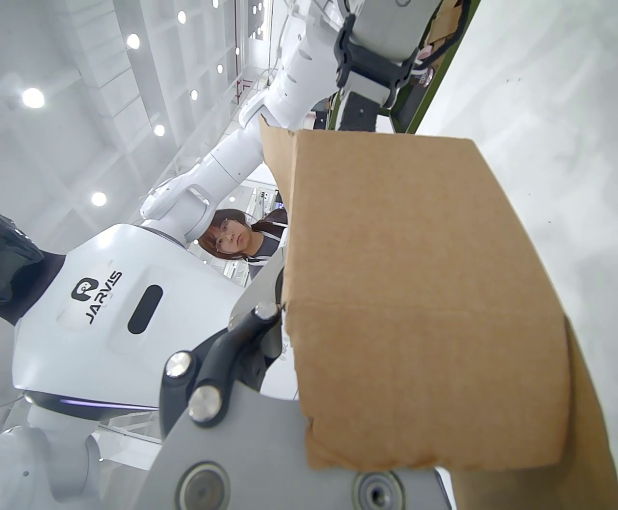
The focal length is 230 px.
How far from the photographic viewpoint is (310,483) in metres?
0.045

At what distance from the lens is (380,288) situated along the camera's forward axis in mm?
61

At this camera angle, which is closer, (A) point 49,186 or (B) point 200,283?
(B) point 200,283

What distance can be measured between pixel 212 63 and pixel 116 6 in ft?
7.326

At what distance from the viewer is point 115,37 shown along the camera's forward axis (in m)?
3.418

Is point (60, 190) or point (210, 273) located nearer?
point (210, 273)

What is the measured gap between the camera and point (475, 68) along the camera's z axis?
0.345 meters

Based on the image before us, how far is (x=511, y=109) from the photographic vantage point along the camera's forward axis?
0.894ft

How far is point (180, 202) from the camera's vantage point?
48.8 cm

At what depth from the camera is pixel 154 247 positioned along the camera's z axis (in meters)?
0.370

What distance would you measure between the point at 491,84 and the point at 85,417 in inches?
29.61

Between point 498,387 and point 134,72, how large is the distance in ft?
19.152

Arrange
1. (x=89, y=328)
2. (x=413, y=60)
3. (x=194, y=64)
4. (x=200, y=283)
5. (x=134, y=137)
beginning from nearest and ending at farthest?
(x=413, y=60) → (x=89, y=328) → (x=200, y=283) → (x=134, y=137) → (x=194, y=64)

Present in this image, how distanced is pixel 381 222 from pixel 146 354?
364 mm

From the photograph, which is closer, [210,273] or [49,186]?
[210,273]

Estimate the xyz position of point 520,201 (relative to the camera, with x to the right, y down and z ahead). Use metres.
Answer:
(0.260, -0.051, 0.250)

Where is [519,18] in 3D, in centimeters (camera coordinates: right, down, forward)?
(29.6, -30.3, 25.5)

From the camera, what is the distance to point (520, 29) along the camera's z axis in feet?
0.837

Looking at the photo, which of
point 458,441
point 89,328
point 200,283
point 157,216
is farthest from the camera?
point 157,216

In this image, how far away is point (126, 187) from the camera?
434.5cm

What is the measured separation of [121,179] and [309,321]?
5495 millimetres

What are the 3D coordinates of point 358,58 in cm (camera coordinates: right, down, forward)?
(3.4, -10.9, 12.8)

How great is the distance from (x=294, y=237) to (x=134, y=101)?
566.5 cm
